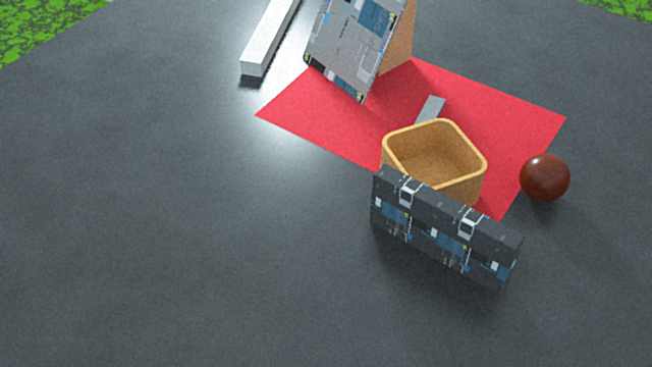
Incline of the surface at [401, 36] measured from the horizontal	90 deg
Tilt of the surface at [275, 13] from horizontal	0 deg
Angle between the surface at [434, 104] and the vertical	90 deg
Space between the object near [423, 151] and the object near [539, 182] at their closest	43 millimeters
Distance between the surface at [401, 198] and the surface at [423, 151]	146 millimeters
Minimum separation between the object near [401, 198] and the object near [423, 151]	9 millimeters
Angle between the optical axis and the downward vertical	42 deg
